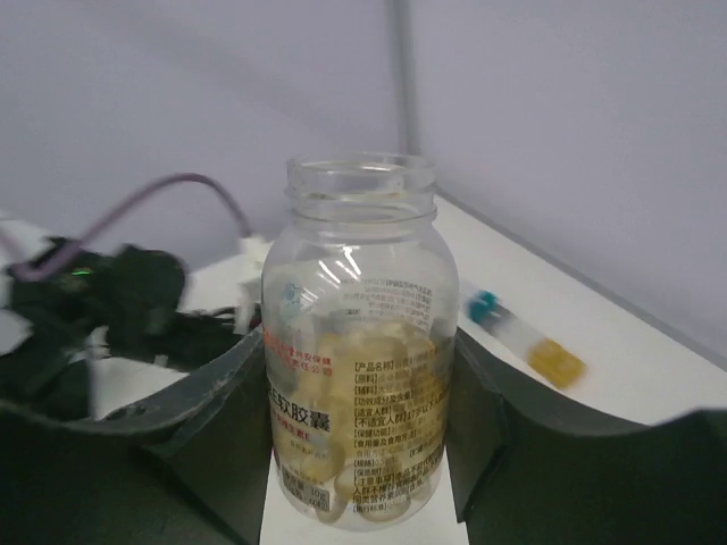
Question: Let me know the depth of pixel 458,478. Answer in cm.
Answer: about 11.3 cm

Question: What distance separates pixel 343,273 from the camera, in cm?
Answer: about 9.4 cm

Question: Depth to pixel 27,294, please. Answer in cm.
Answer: about 37.1 cm

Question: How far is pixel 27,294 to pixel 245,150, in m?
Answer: about 0.557 m

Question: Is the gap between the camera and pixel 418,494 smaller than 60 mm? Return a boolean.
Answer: false

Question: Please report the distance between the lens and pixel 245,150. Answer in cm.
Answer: about 86.1 cm

